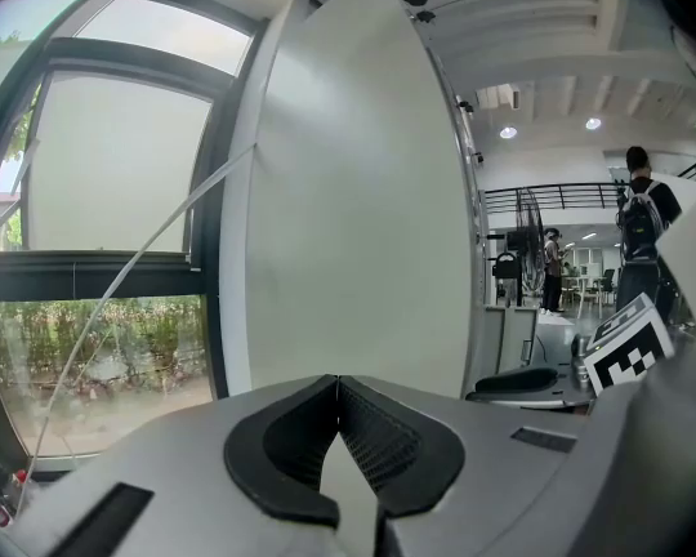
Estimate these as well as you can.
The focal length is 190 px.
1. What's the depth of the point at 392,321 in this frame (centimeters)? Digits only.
18.0
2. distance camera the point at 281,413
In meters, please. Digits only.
0.063
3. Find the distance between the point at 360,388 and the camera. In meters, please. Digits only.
0.089
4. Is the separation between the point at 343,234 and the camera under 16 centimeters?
No.
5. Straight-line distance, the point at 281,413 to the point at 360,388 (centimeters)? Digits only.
4.1
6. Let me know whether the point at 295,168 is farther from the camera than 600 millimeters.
No.
